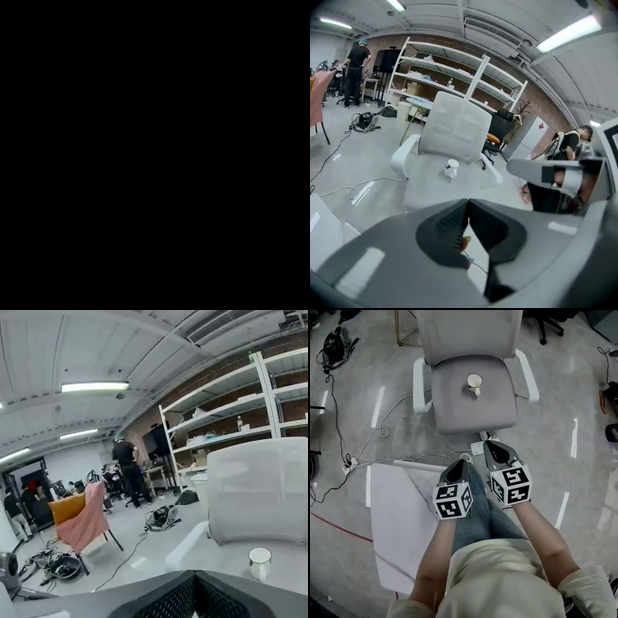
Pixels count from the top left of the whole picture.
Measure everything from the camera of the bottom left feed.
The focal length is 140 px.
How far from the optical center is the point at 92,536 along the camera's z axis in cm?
145.8

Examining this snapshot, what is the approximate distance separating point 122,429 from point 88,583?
5175 millimetres

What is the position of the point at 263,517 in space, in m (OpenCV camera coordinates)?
(0.434, 0.203, 0.431)

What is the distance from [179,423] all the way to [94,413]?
8.798ft

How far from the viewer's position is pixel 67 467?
5722 mm

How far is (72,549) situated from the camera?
2031 mm

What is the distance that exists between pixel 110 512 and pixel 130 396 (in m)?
2.957

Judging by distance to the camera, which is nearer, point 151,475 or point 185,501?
point 185,501

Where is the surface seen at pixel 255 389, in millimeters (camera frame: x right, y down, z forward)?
(1523, -1317, 1895)

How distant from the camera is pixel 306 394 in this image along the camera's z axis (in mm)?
1217

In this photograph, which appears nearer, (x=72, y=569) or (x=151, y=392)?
(x=72, y=569)

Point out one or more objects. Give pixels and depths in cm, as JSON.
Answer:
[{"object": "mug", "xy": [260, 561], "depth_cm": 27.2}]

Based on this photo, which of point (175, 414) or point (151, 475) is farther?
point (151, 475)

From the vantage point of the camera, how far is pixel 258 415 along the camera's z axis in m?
1.931

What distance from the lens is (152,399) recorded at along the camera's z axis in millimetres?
4096

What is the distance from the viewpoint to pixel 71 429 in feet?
15.293

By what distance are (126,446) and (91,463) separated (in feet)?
12.260

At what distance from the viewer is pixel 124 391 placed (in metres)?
3.614
